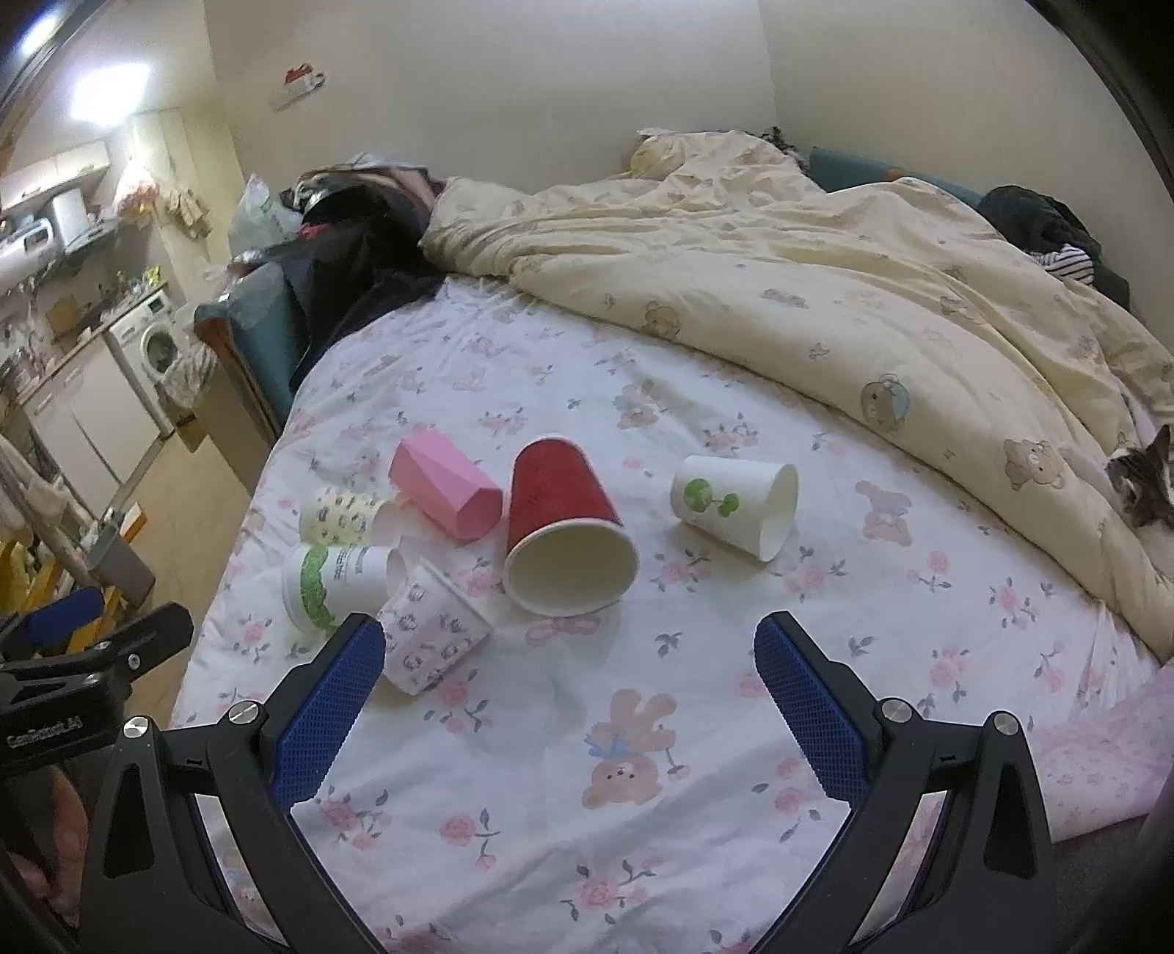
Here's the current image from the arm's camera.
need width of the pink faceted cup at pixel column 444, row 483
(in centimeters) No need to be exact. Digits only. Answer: 6
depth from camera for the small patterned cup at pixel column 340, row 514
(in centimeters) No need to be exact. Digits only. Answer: 33
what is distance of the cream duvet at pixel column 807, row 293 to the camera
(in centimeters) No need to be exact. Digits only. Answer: 44
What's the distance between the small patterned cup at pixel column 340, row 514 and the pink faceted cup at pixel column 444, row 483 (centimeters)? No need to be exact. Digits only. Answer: 9
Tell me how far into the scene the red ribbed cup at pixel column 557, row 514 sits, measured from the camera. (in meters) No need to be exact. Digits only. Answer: 0.27
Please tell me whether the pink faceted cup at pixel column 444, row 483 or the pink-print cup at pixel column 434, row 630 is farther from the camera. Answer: pink faceted cup
